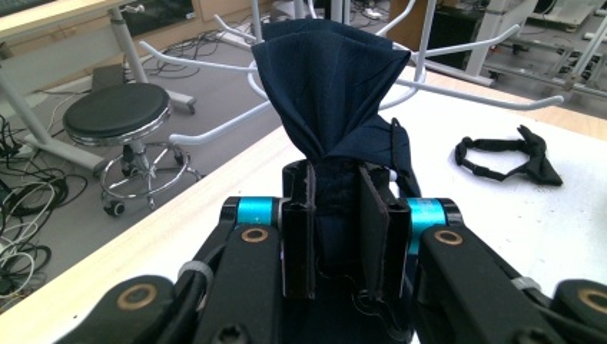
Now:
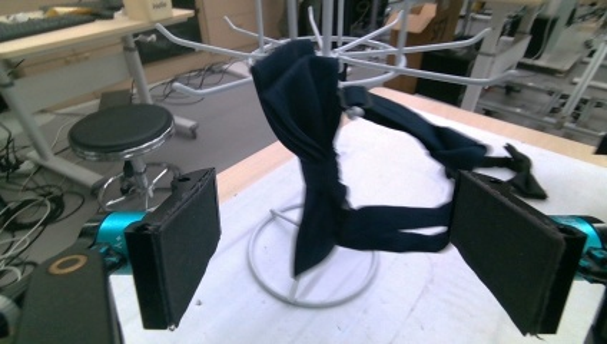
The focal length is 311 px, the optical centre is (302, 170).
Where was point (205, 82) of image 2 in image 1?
[199, 53]
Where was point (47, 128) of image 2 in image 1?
[41, 108]
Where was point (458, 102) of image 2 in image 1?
[463, 65]
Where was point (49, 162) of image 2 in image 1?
[47, 145]
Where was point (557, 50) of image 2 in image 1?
[569, 3]
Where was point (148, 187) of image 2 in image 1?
[149, 168]
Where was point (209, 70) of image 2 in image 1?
[203, 40]
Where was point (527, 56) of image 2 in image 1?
[537, 11]
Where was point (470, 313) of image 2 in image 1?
hidden
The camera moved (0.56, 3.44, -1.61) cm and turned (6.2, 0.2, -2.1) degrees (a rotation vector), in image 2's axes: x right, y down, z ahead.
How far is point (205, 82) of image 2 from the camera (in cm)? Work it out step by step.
Match in image 1: (199, 53)
Lens distortion: small
Corrected for the turn = (199, 53) rotated by (-6.2, -0.2, 2.1) degrees = (205, 86)
Disparity in y = 86 - 82 = 4 px, too small to triangulate
Depth ~ 246.4 cm
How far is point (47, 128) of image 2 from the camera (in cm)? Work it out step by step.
Match in image 1: (41, 108)
Lens distortion: small
Corrected for the turn = (41, 108) rotated by (-6.2, -0.2, 2.1) degrees = (45, 133)
Disparity in y = 133 - 128 = 5 px, too small to triangulate
Depth ~ 188.9 cm
